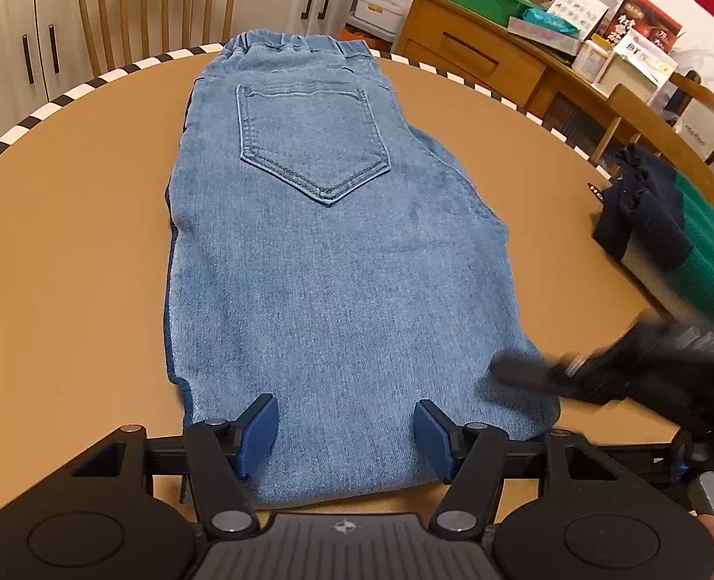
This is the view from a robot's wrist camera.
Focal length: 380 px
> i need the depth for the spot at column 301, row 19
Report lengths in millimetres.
About 1048 mm.
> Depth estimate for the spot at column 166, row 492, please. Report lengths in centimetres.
About 12.4 cm.
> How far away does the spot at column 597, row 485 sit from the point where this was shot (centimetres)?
About 6.2 cm.
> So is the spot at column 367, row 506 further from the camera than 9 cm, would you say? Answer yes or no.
Yes.
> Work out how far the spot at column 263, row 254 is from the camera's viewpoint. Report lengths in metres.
About 0.186 m.
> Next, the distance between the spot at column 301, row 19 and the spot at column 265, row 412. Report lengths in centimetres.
About 133.6 cm.
